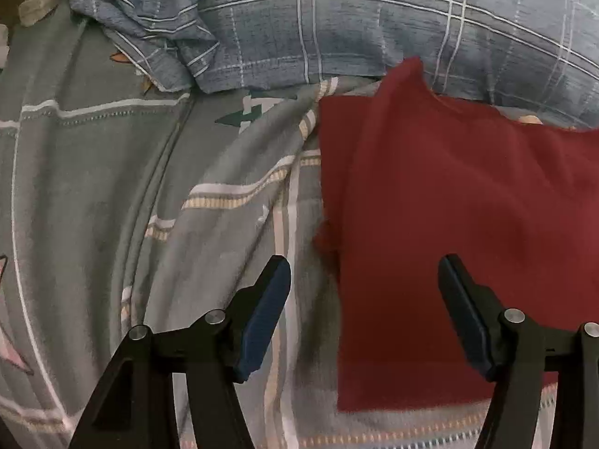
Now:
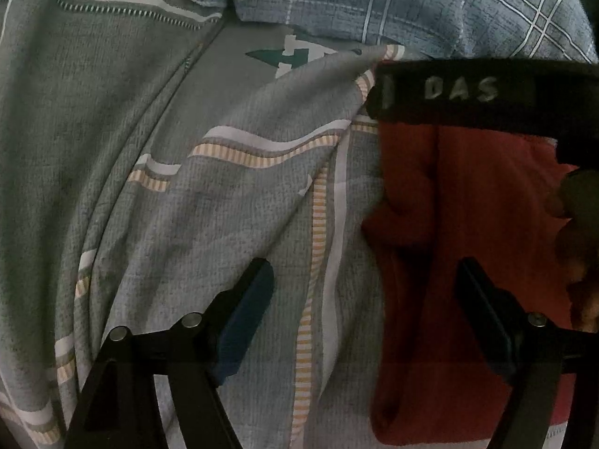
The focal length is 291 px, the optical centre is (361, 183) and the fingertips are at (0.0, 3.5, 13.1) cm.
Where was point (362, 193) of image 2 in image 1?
[310, 212]
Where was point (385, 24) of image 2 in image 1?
[322, 61]
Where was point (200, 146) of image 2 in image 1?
[186, 201]
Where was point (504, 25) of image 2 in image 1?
[423, 26]
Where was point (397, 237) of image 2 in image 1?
[342, 242]
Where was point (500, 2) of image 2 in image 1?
[411, 7]
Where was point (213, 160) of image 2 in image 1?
[197, 209]
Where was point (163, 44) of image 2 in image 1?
[148, 132]
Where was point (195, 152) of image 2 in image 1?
[184, 206]
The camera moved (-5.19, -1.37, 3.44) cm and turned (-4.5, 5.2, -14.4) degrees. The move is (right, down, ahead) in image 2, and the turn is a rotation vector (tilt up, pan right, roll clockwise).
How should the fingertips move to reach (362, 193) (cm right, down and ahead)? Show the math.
Same point in image 1: (310, 212)
Lens distortion: small
With the camera's turn undone = (310, 212) rotated by (4.5, -5.2, 14.4) degrees = (280, 172)
Shift in x = 280 - 362 = -82 px
Pixels from centre = 280 - 361 = -81 px
Depth = (focal length * move right - pixels from centre * move ahead) / shift = (291 * (-5.19) - (-81) * 3.44) / (-82) = (-1510.29 - (-278.64)) / (-82) = -1231.65 / (-82) = 15.0 cm
Right of the camera = (x - centre x) * depth / focal length = (362 - 361) * 15.0 / 291 = 0.1 cm
Down from the camera = (y - centre y) * depth / focal length = (193 - 183) * 15.0 / 291 = 0.5 cm
From the fingertips = (right, down, depth) - fingertips = (0.1, 0.5, 15.0) - (0.0, 3.5, 13.1) = (0.1, -3.0, 1.9) cm
Between the fingers? no
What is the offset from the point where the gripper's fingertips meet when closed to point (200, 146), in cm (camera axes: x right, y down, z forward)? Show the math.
Same point in image 1: (186, 201)
Lens distortion: too large to triangulate
Depth by eye: about 11.9 cm
Right of the camera: about -7.5 cm
Down from the camera: about -1.7 cm
From the fingertips = (right, down, depth) - fingertips = (-7.5, -1.7, 11.9) - (0.0, 3.5, 13.1) = (-7.5, -5.2, -1.2) cm
Between the fingers? no
